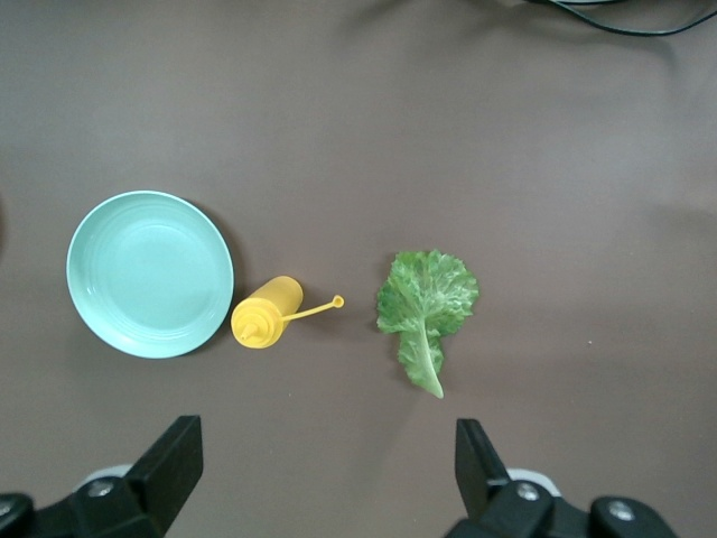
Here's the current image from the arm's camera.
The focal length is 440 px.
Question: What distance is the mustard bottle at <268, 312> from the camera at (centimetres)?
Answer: around 38.9 cm

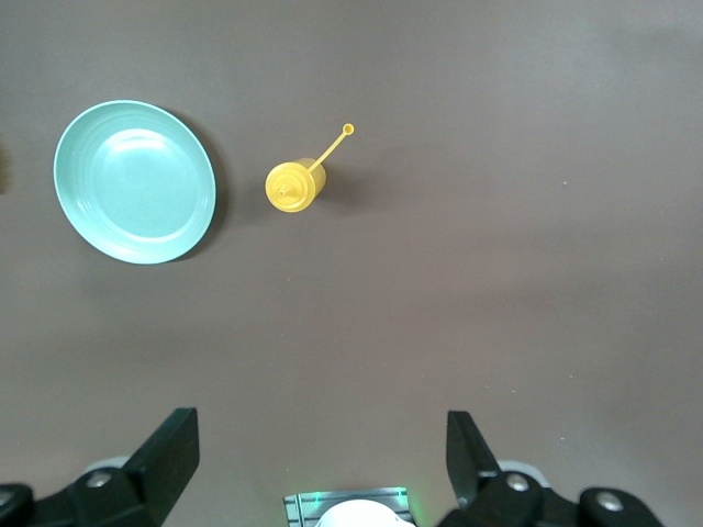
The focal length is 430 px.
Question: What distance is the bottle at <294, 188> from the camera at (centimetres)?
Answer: around 39.7 cm

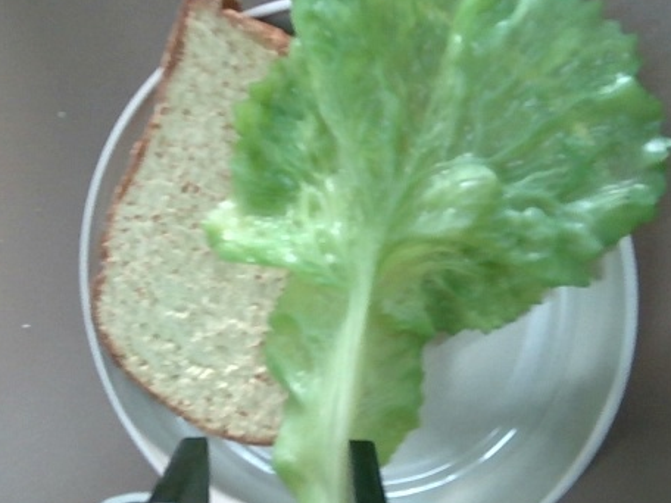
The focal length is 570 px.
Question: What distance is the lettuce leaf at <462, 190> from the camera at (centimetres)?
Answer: around 15.7 cm

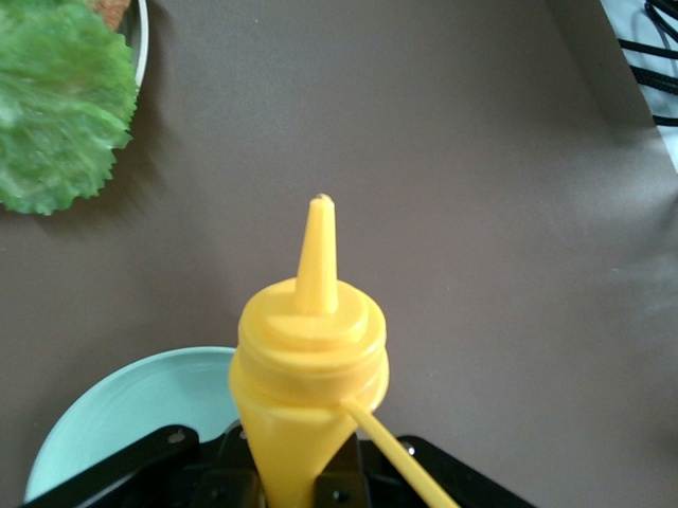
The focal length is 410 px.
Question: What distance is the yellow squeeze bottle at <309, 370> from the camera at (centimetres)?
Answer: around 9.8 cm

